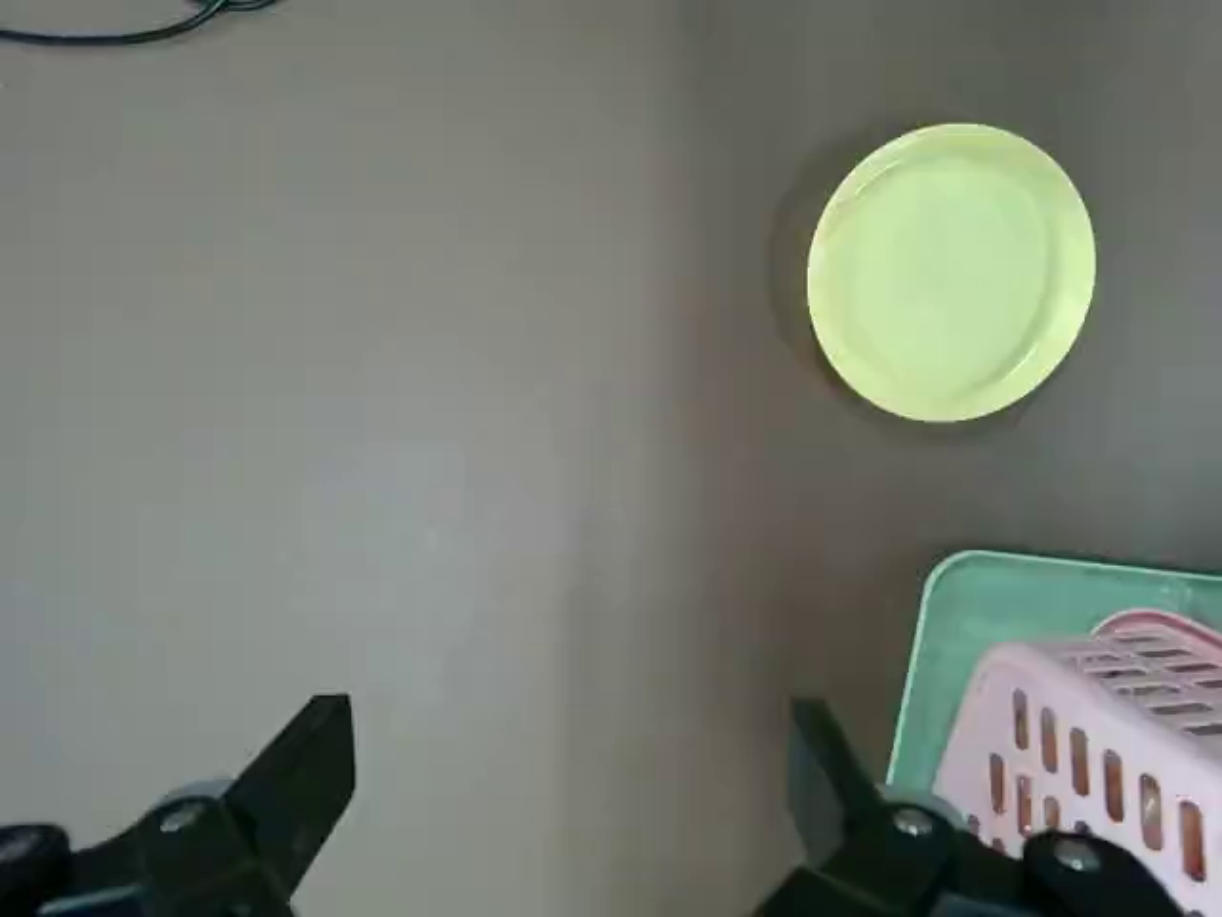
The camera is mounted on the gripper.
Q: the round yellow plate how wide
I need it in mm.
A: About 187 mm
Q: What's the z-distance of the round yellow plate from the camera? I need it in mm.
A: About 484 mm
